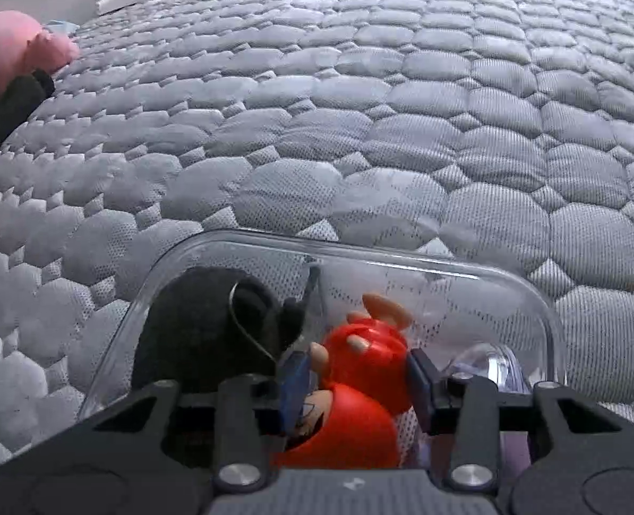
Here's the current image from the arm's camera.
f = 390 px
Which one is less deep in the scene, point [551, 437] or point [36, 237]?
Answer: Point [551, 437].
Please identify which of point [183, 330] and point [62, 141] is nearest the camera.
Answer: Point [183, 330].
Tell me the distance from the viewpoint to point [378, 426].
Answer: About 12.0 cm.
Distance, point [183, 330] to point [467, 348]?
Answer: About 13.7 cm.
